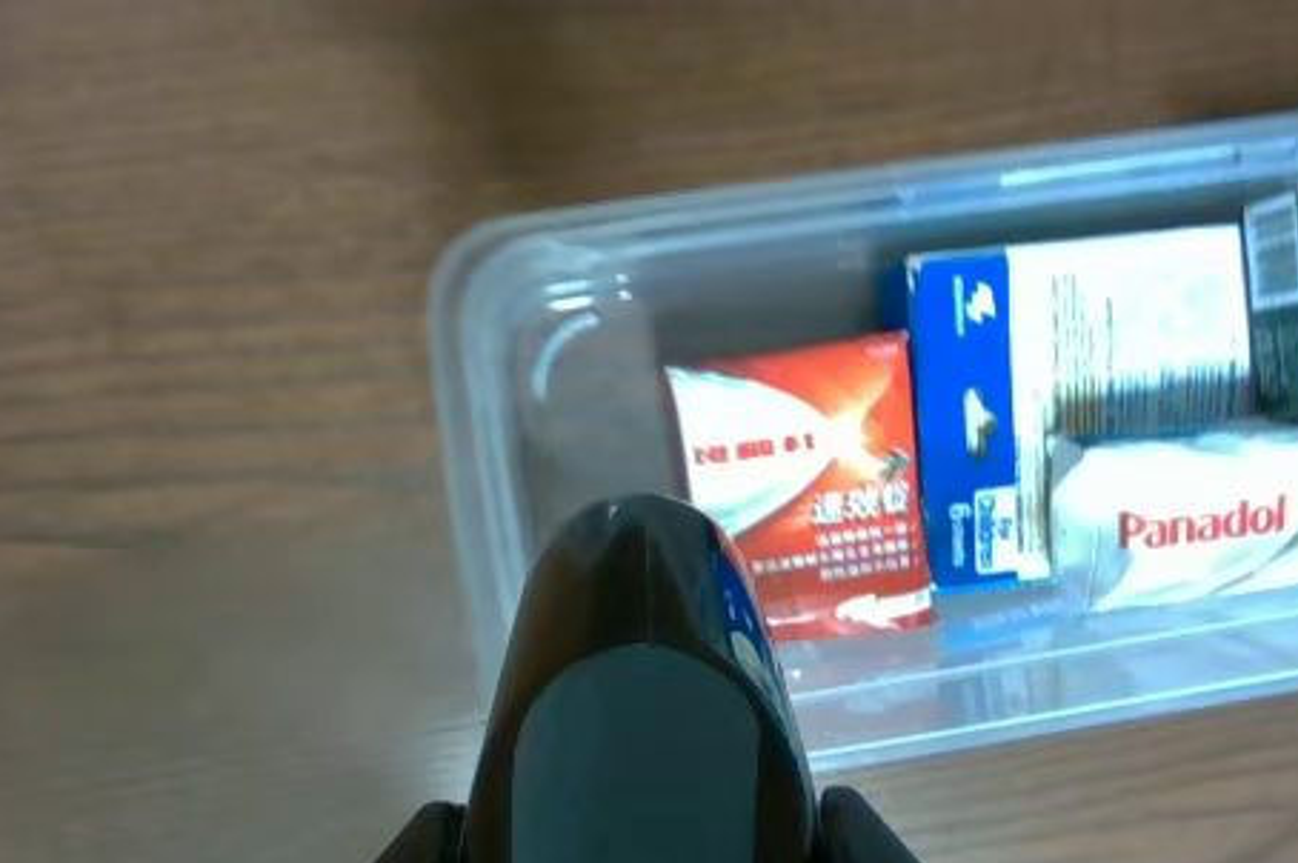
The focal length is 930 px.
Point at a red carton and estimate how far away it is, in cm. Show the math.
Pixel: (796, 415)
Endpoints: (786, 354), (831, 636)
Span in pixels = √((831 − 786)² + (636 − 354)²) = 286 px
Physical span ≈ 8.4 cm
Distance = focal length × physical span ÷ span in pixels = 930 × 8.4 ÷ 286 = 27.3 cm
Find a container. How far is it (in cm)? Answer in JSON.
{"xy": [587, 295], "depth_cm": 29.7}
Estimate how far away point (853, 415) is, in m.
0.266
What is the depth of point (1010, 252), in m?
0.270
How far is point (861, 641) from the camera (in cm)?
27.9
